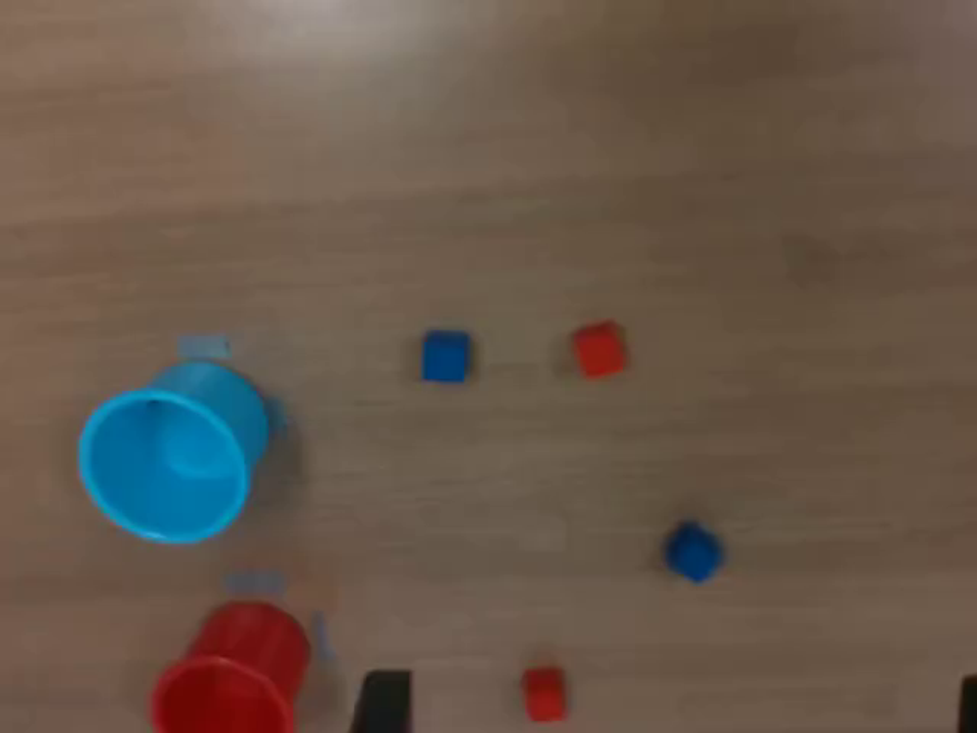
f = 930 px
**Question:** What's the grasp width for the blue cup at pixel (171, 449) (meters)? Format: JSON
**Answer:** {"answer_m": 0.096}

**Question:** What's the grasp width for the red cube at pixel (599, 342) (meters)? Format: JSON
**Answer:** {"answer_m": 0.028}

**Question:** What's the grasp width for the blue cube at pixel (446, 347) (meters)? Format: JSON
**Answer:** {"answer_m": 0.027}

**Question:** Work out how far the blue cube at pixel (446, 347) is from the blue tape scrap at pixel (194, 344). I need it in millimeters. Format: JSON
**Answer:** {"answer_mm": 167}

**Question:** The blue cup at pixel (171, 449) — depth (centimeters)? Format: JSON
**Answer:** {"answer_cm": 61.9}

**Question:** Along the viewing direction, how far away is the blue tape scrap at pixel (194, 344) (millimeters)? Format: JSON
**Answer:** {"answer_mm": 597}

